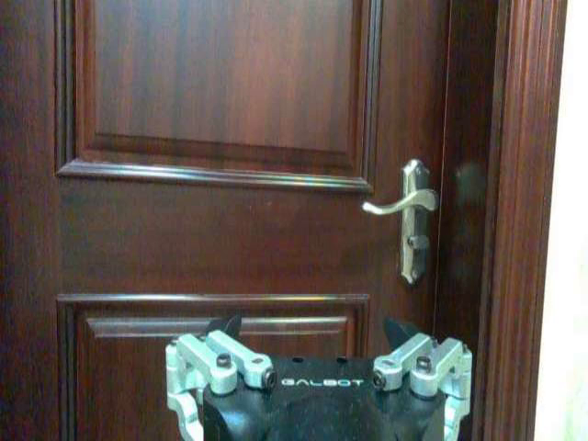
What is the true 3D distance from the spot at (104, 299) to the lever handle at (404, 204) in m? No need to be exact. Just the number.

0.45

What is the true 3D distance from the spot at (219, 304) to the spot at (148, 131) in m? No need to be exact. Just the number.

0.21

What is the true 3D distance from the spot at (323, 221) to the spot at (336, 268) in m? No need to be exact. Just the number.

0.06

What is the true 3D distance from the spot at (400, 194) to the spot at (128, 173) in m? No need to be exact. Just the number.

0.41

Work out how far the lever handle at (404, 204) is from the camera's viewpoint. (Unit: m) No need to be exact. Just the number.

0.44

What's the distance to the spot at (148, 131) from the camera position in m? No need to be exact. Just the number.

0.43

